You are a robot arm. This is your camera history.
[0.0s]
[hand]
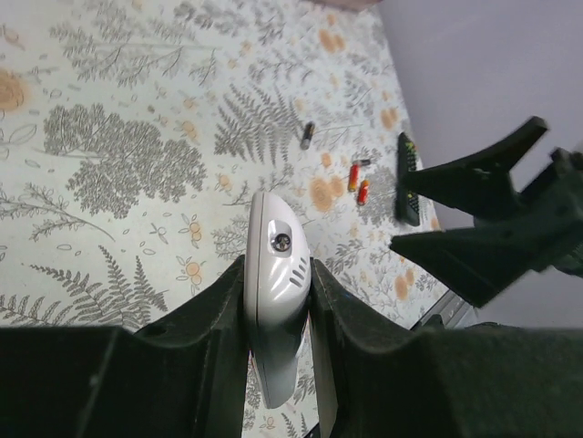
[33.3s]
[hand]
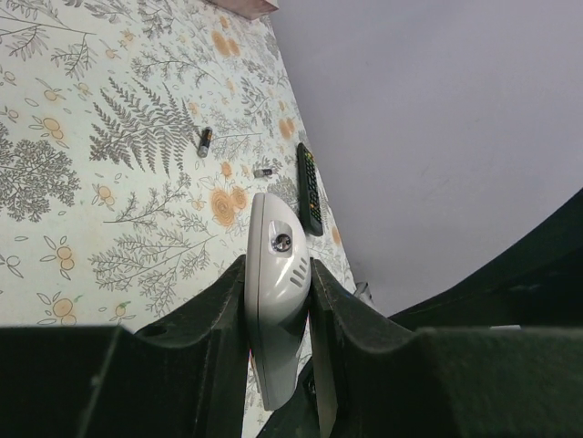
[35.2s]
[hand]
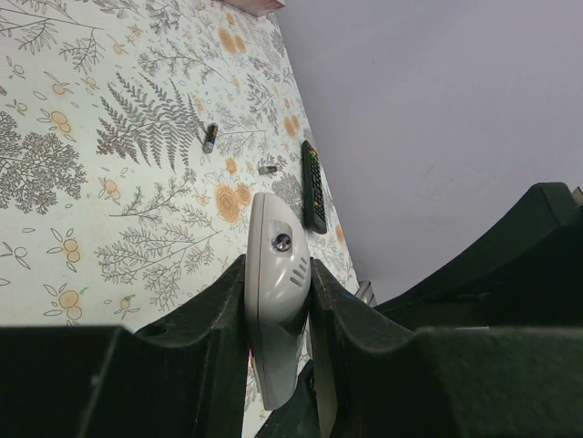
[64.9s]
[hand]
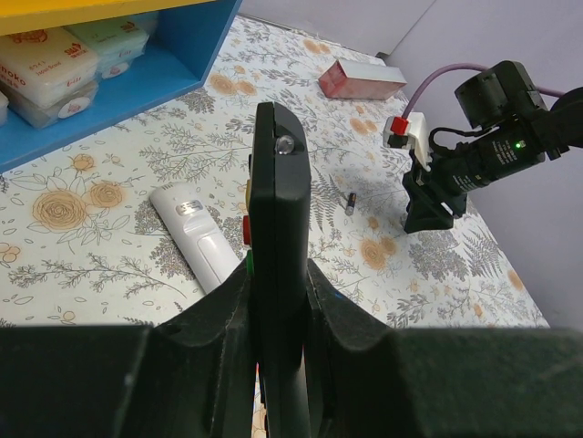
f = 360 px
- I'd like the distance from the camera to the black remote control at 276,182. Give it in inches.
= 3.0
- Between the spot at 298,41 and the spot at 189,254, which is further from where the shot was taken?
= spot at 298,41
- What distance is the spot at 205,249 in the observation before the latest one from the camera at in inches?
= 14.3
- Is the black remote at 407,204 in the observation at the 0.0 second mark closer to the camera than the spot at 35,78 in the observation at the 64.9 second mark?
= no
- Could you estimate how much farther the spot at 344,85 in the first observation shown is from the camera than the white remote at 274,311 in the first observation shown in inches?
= 18.3
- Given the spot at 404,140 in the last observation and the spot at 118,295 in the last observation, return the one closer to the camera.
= spot at 118,295 in the last observation
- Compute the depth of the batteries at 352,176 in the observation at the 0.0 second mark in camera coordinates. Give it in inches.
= 20.4
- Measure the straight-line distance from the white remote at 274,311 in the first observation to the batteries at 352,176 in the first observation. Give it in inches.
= 17.2
